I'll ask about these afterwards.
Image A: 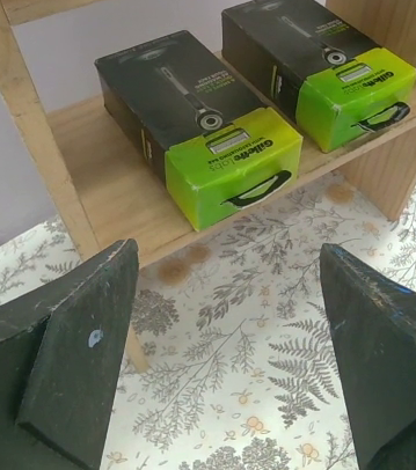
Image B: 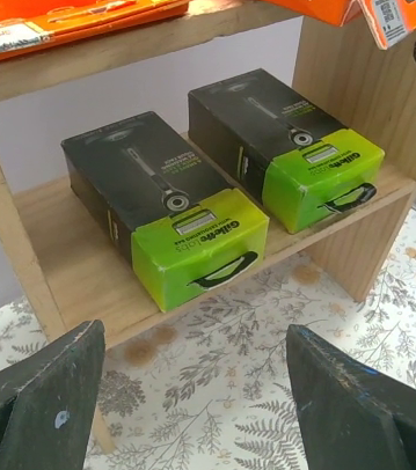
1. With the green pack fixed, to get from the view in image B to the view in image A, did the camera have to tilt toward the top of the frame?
No.
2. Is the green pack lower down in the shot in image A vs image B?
No.
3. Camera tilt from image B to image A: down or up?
Down.
